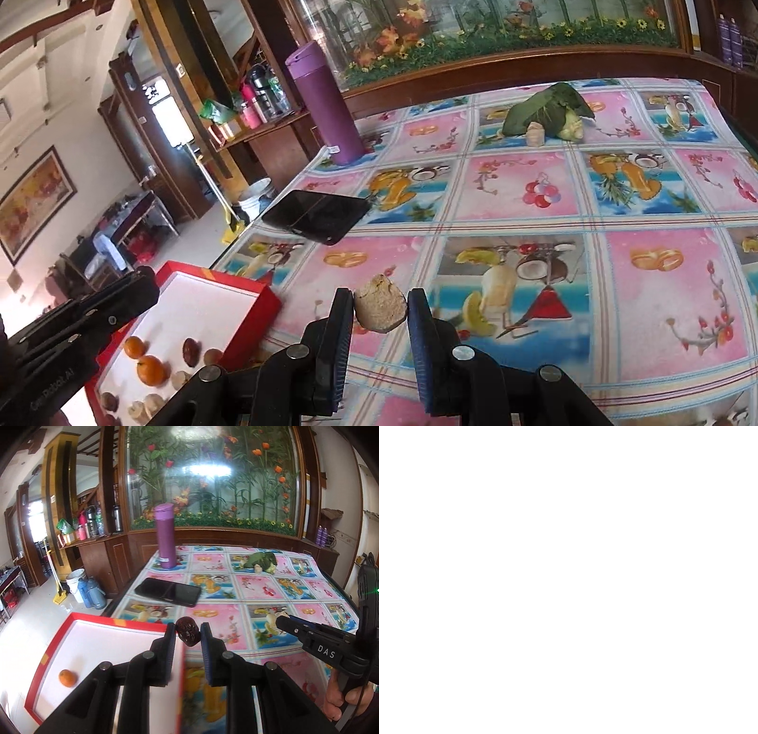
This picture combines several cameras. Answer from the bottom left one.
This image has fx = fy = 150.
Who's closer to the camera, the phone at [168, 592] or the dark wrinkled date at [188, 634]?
the dark wrinkled date
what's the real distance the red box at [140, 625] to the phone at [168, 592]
13.5cm
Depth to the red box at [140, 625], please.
25.5cm
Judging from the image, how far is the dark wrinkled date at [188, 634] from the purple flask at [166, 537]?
40.0cm
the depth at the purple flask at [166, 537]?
45.4cm
